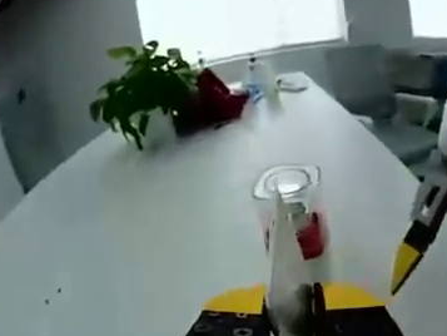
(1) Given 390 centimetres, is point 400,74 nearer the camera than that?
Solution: Yes.
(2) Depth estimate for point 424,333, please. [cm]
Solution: ~15.5 centimetres.
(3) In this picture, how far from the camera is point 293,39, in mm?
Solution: ~2067 millimetres.
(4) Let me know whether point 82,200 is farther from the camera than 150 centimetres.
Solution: No.
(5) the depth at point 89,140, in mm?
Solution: ~2561 millimetres.
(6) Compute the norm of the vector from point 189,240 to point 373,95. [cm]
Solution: ~150.6 centimetres.
